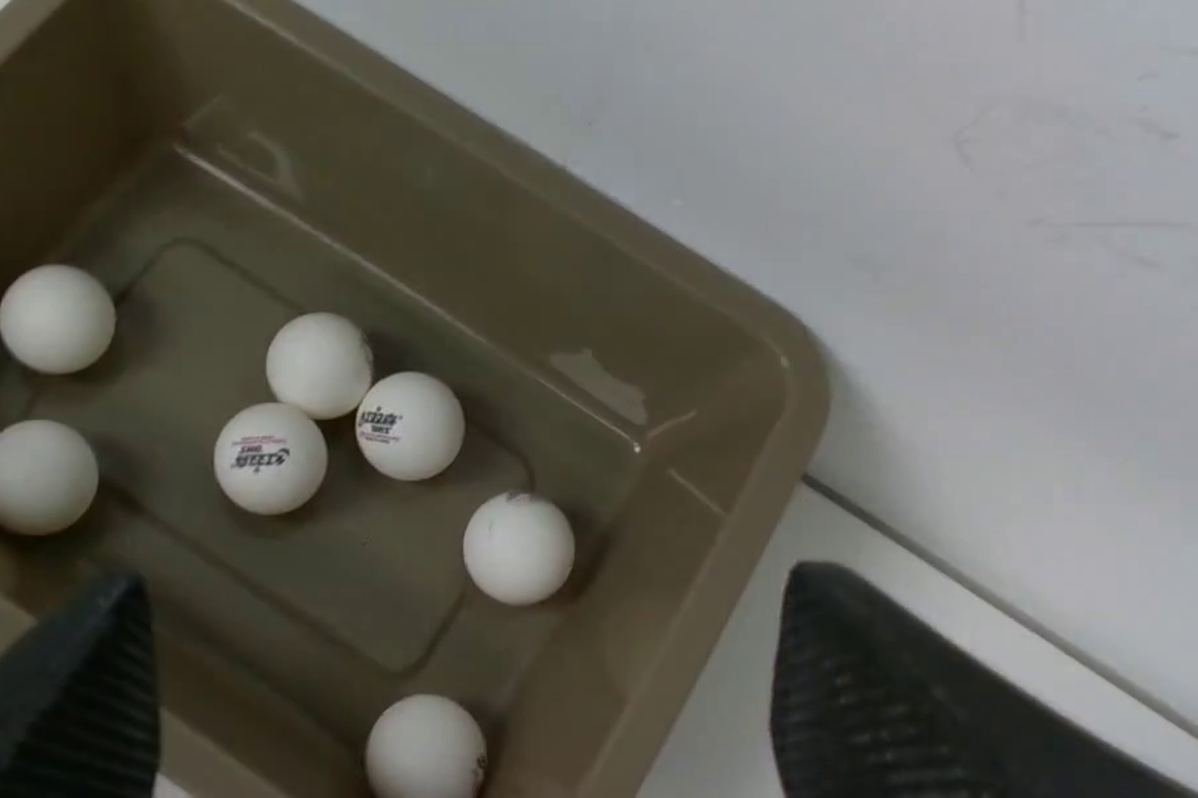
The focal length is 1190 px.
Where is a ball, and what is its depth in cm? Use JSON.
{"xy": [38, 467], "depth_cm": 38.1}
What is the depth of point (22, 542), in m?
0.394
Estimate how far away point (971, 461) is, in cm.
40.2
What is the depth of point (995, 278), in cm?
32.5
